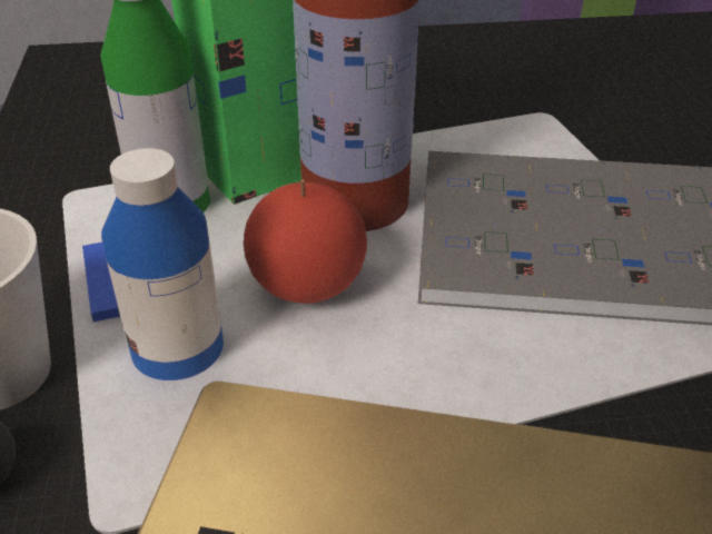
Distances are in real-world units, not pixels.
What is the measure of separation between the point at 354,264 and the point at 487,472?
0.144 m

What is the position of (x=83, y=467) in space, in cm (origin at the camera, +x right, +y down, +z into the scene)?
(-13.6, 10.0, 40.4)

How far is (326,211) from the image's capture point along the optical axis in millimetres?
458

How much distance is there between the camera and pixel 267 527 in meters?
0.362

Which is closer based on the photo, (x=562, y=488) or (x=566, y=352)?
(x=562, y=488)

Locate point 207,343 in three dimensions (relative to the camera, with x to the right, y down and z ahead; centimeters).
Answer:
(-8.1, 4.2, 44.3)

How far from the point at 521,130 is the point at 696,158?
0.447ft

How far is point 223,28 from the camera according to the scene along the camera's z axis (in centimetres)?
49.4

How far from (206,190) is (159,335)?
166 millimetres

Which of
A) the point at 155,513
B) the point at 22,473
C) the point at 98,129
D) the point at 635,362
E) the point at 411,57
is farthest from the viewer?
the point at 98,129

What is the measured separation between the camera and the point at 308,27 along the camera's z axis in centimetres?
47.0

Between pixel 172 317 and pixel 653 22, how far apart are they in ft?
2.085

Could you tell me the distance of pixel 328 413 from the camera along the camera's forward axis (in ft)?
1.356

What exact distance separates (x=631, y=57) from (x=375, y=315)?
1.435 ft

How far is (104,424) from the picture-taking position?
422mm

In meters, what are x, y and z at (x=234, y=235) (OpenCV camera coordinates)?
(-0.082, -0.021, 0.548)

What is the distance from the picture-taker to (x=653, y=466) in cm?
38.9

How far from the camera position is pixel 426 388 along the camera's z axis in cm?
44.2

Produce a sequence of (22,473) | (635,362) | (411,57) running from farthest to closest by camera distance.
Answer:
1. (411,57)
2. (635,362)
3. (22,473)

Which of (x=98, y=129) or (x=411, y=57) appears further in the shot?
(x=98, y=129)

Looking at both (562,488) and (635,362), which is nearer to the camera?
(562,488)

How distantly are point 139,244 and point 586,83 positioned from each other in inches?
18.93

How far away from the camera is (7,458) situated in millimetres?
381
